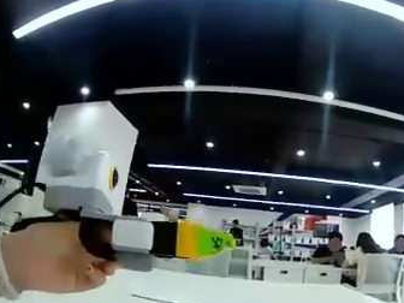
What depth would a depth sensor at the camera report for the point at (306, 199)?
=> 5.07m
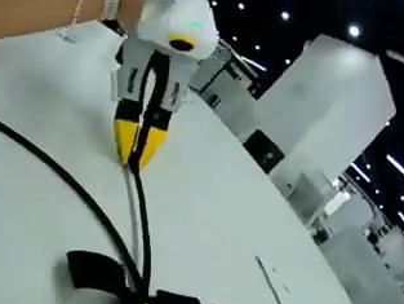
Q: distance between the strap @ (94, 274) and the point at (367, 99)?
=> 3.45m
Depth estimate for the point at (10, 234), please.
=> 0.12m
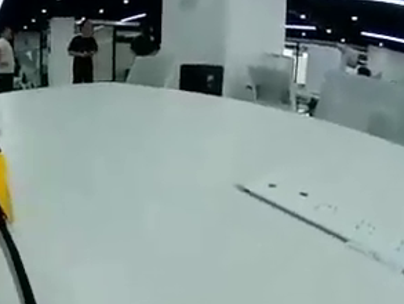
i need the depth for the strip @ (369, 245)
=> 0.20m
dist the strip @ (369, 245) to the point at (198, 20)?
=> 3.07m
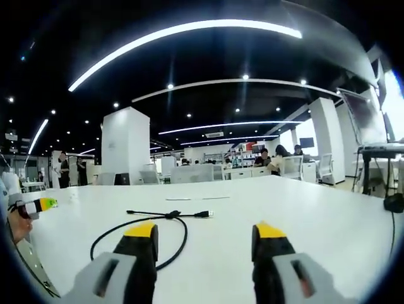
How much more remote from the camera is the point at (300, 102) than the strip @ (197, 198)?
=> 2.89m
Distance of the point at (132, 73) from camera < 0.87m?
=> no
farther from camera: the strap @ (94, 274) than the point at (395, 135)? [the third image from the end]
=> no
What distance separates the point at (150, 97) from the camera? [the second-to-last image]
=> 1.00m
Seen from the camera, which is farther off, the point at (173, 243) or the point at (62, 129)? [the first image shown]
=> the point at (62, 129)
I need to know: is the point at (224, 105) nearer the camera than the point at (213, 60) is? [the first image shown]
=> no
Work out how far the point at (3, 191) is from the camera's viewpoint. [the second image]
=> 0.13m
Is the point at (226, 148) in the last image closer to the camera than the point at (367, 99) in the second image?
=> no
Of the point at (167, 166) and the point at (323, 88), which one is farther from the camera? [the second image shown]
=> the point at (323, 88)
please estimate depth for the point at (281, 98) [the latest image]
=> 3.46m
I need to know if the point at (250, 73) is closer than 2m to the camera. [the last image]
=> no
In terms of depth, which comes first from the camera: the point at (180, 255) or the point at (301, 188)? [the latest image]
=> the point at (180, 255)
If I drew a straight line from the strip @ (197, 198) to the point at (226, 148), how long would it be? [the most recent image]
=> 5.16m
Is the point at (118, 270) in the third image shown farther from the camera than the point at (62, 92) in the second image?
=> no
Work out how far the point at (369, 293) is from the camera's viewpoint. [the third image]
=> 0.15m
